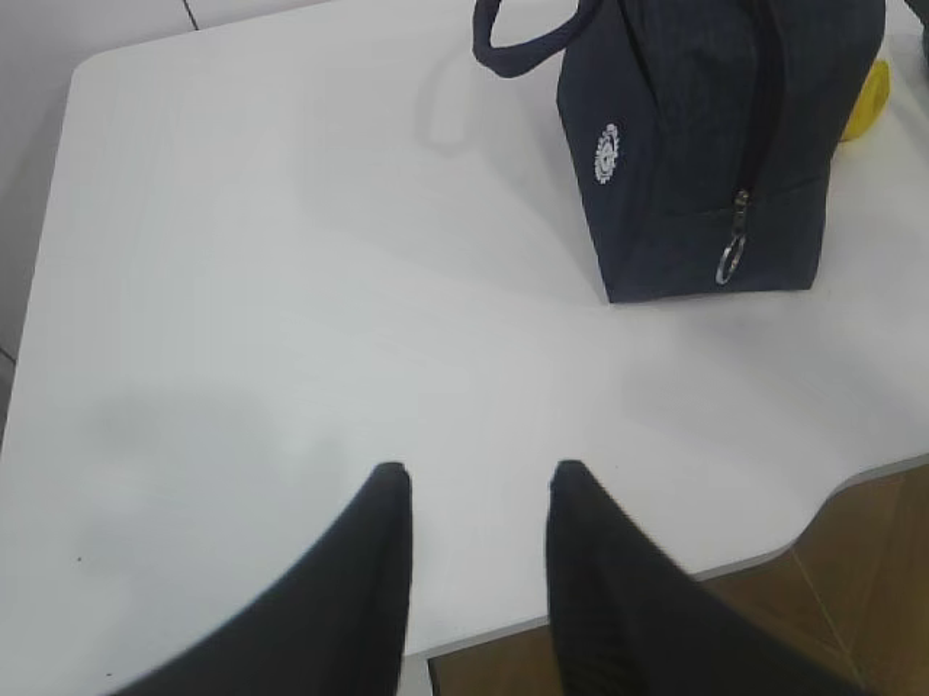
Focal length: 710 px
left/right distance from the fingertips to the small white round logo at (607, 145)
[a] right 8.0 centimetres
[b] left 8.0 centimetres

a

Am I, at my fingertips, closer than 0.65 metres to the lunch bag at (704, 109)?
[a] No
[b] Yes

b

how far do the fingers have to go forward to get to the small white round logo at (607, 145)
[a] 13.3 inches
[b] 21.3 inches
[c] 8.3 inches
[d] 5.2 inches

a

